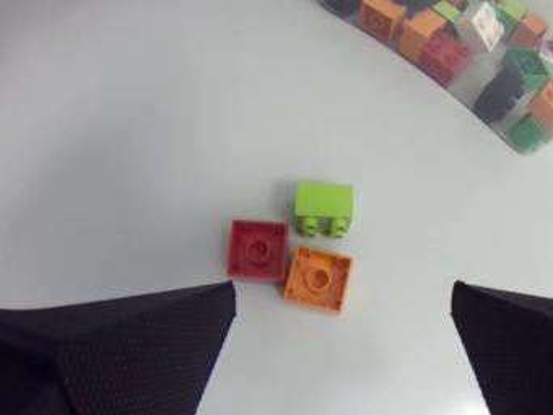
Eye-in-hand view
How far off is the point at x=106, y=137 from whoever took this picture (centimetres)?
About 26.3 centimetres from the camera.
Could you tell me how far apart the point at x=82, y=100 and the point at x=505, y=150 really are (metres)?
I get 0.346 metres.
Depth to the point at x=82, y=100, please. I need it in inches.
I'd estimate 11.0 inches.
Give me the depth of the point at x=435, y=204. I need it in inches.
It's 8.9 inches away.
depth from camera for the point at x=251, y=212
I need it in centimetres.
The camera is 23.4 centimetres from the point at x=251, y=212.
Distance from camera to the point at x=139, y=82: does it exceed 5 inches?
Yes.
